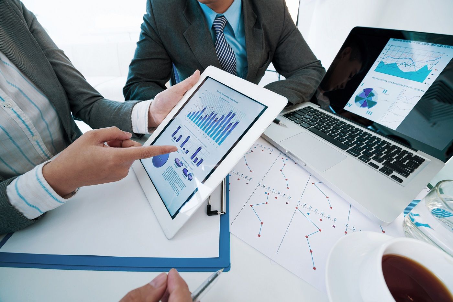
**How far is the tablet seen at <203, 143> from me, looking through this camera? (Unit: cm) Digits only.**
32.3

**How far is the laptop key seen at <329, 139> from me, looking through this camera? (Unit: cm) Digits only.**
42.1

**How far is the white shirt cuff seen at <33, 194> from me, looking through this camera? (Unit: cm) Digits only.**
29.1

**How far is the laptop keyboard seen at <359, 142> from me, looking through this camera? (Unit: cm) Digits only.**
41.3

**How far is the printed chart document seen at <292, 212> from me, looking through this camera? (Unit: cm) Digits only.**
32.0

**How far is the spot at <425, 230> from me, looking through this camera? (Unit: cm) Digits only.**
26.9

